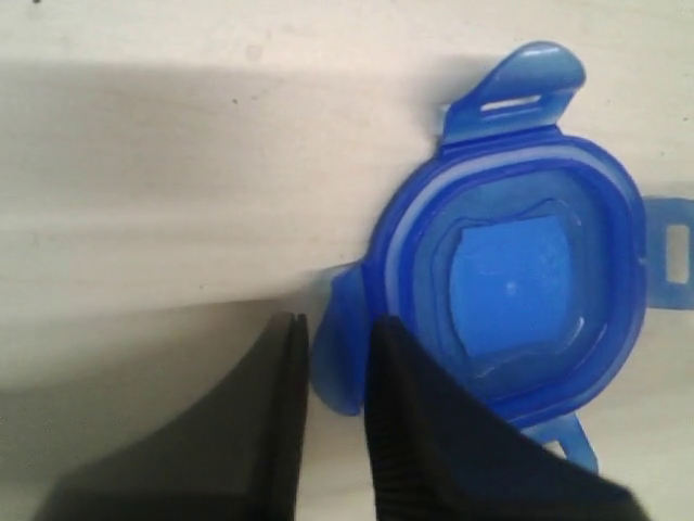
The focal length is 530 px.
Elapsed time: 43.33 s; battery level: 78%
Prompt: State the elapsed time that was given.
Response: The elapsed time is 43.33 s.

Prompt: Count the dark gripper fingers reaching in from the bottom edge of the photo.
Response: Two gripper fingers

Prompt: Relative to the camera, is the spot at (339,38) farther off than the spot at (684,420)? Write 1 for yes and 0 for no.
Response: 0

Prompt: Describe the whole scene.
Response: A blue, partly see-through plastic lid with flaps on its sides rests on a pale, wood-like surface. The dark, blurry fingers of a gripper reach in from the bottom, close to the lid. Soft shadows fall across the left side of the surface.

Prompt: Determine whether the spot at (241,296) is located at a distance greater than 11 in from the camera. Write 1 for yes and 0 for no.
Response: 0

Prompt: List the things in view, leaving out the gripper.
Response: A blue plastic lid with tabs and a pale surface with a wood-like look.

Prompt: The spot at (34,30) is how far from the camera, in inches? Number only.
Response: 4.2

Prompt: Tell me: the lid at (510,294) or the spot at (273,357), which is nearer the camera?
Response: spot at (273,357)

